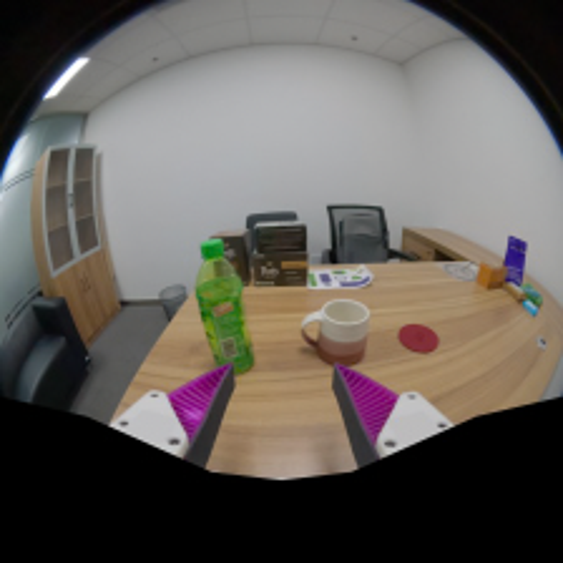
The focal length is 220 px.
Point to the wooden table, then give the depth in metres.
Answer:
[277, 403], 0.272 metres

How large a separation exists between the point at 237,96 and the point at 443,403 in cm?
218.8

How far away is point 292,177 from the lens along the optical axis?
5.447ft

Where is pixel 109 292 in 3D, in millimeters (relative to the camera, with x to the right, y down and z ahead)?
(-2095, 151, 2020)

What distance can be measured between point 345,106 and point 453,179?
1075 millimetres

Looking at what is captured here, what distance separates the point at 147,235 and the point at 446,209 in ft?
9.08

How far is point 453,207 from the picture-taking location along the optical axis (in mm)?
1241

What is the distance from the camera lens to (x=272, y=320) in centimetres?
46.8

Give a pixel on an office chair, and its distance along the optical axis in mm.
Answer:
(360, 232), 1300 mm

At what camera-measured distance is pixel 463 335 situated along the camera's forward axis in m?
0.34

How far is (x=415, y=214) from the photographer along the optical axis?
171.4cm

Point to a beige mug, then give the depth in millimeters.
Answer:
[338, 327], 303 millimeters

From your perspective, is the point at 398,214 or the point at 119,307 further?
the point at 119,307

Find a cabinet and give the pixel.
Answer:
[76,232]

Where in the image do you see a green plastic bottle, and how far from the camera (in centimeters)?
[224, 307], 27.0 centimeters

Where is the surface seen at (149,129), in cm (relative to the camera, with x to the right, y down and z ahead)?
(-130.2, -147.2, 142.6)

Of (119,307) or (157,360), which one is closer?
(157,360)

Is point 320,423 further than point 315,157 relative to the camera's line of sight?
No

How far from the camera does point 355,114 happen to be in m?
1.39

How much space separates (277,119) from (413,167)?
50.14 inches

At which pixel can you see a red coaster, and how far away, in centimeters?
[418,335], 36.6 centimeters

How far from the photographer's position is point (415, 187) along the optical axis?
1613 mm

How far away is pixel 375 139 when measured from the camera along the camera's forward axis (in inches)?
58.11
